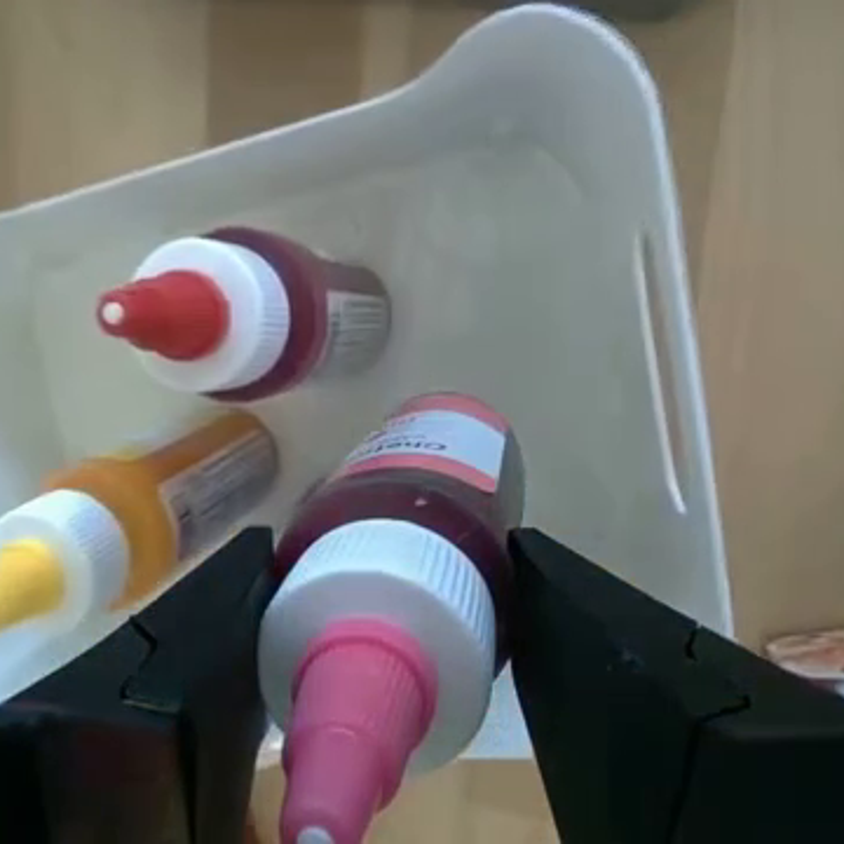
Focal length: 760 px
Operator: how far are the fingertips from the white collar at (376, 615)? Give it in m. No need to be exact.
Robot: 0.03m.
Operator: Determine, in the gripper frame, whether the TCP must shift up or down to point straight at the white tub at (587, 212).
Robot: Up.
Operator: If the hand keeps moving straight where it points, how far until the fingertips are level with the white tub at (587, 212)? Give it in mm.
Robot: 113mm.
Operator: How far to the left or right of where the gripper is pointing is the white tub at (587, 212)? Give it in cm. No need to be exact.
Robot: 6cm right.
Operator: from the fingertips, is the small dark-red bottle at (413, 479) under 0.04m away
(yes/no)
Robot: Yes.
